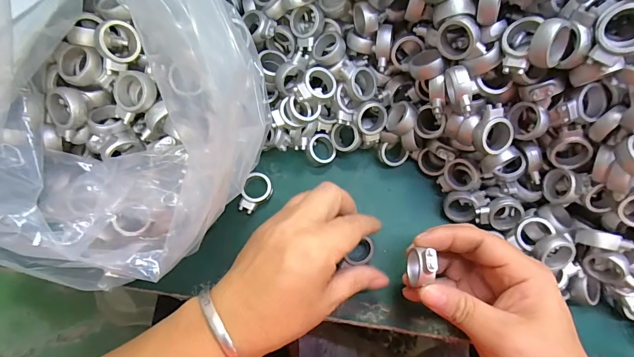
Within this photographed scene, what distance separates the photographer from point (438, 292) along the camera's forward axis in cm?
23.1

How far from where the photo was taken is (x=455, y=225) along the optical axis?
0.788 ft

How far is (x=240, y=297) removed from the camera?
217 millimetres

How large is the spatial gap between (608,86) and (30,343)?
1288 mm

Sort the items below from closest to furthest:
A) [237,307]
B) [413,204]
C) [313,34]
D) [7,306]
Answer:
1. [237,307]
2. [313,34]
3. [413,204]
4. [7,306]

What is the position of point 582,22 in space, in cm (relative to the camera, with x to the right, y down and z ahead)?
(15.2, -8.9, 21.1)

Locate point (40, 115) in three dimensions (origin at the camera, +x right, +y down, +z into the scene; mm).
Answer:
(-180, -41, 240)

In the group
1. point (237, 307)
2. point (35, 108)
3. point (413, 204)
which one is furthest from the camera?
point (413, 204)

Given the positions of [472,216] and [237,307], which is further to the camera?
[472,216]

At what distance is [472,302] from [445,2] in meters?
0.19

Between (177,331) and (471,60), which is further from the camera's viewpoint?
(471,60)

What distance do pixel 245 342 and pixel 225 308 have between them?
23 millimetres

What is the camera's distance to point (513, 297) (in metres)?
0.22

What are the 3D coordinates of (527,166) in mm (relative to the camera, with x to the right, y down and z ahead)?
(161, -9, 281)

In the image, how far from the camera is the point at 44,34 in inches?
9.15

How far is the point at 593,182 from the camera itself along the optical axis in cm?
25.4

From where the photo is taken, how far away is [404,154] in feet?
1.04

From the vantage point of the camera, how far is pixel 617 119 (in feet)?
0.76

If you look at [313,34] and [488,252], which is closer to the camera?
[488,252]

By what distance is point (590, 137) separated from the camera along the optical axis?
9.86 inches

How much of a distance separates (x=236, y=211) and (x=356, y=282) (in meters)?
0.12

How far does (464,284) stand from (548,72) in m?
0.15

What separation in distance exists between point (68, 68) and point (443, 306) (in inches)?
11.27
